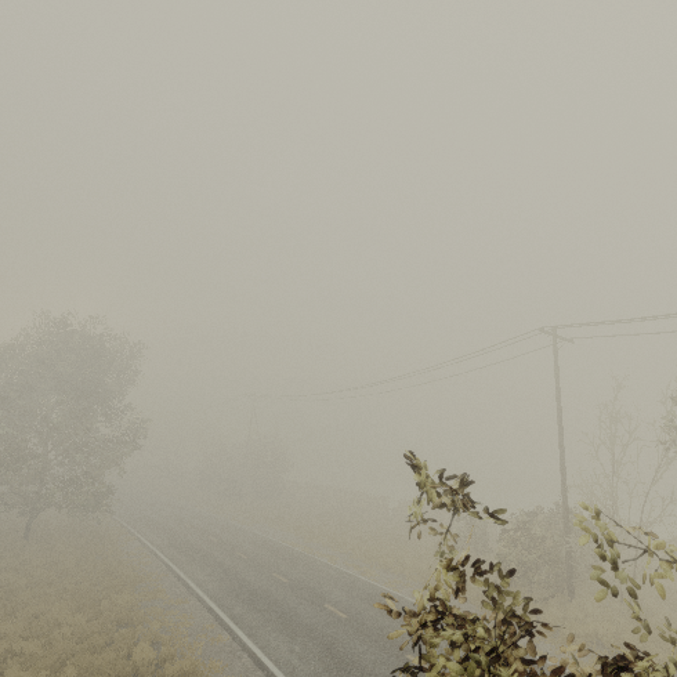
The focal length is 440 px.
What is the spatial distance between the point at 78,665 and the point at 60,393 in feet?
66.7

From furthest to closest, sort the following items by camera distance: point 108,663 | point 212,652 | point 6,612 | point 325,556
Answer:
point 325,556, point 6,612, point 212,652, point 108,663

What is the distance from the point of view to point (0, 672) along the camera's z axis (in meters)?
13.6

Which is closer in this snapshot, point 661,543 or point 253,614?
point 661,543

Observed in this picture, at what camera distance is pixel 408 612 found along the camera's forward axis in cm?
346

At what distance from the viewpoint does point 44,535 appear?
3025 cm

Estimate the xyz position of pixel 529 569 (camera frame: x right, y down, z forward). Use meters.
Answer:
(8.42, 10.15, 19.21)

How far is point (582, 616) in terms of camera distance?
16.6m

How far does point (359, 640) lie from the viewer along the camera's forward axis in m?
14.6

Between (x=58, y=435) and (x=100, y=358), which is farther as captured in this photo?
(x=100, y=358)

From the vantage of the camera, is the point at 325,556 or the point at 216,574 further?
the point at 325,556

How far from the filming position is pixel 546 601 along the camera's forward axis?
1900 cm

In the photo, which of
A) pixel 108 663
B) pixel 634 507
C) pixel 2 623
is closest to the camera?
pixel 108 663

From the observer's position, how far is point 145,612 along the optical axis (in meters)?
17.7

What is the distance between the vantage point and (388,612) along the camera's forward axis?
3.54m

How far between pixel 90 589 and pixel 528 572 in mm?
19072

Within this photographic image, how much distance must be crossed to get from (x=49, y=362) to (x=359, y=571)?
22.8 meters

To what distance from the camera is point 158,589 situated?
19559 millimetres
